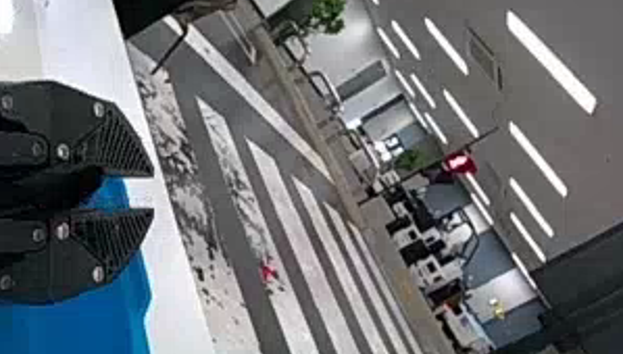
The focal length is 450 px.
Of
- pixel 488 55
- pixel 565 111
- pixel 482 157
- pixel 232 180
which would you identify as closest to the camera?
pixel 232 180

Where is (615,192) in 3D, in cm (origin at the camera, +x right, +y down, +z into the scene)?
(306.1, 16.0, 464.2)

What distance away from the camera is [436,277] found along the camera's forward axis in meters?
8.267

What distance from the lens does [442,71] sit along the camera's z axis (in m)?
7.284

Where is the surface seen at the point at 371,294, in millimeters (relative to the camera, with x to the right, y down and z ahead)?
(682, 1342, 5143)

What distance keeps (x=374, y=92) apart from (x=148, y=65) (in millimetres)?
4971

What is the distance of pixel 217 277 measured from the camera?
7.083 ft

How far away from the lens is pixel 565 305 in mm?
1288

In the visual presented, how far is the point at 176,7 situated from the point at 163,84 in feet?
2.525

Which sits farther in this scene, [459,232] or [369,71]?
[459,232]

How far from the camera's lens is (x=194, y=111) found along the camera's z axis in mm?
3163

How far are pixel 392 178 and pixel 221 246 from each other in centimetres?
551.9

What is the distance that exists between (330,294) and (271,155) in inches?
61.71

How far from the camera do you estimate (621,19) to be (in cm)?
305.3

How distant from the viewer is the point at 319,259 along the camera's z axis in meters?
3.913

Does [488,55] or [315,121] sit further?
[315,121]

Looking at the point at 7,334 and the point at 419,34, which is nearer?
the point at 7,334

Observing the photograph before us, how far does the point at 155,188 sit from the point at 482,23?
5.609 meters

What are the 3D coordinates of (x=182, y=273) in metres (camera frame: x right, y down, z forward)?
(-0.135, 0.101, 0.464)

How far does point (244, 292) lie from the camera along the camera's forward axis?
233.4cm

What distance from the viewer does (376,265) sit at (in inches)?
251.79

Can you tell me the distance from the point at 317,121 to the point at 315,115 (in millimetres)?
106

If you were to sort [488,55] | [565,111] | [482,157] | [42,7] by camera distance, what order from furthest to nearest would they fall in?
1. [482,157]
2. [488,55]
3. [565,111]
4. [42,7]
